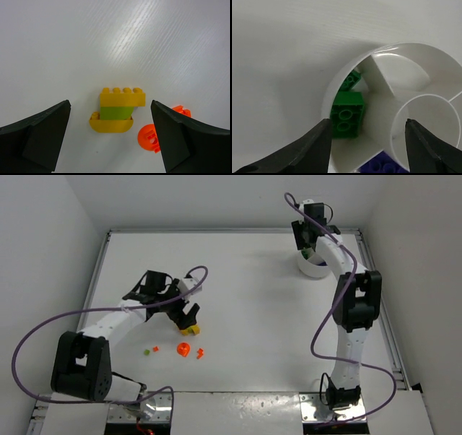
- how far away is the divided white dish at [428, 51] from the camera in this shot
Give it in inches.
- 8.6 inches.
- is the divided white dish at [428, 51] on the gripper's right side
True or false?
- True.
